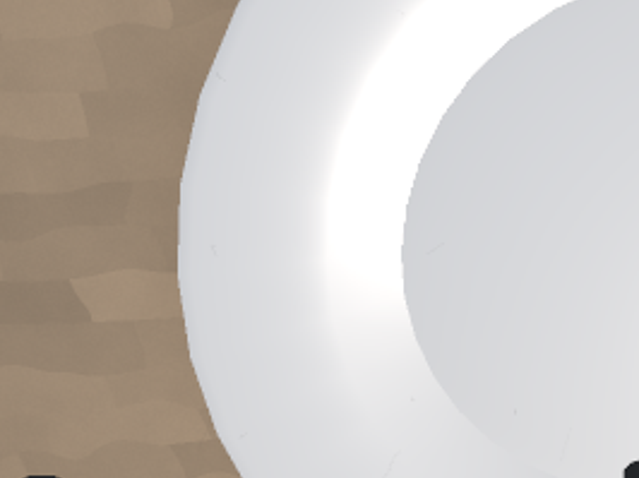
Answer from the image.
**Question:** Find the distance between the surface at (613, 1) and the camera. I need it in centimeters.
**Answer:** About 17.1cm from the camera.

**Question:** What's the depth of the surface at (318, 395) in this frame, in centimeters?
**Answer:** Close to 19.6cm.

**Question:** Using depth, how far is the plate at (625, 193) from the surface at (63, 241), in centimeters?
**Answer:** 13.4cm or so.

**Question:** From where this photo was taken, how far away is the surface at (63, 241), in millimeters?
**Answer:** Estimated at 204mm.

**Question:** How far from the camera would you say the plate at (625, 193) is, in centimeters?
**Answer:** It's about 18.3cm away.

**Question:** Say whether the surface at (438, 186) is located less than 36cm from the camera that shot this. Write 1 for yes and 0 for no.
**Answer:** 1

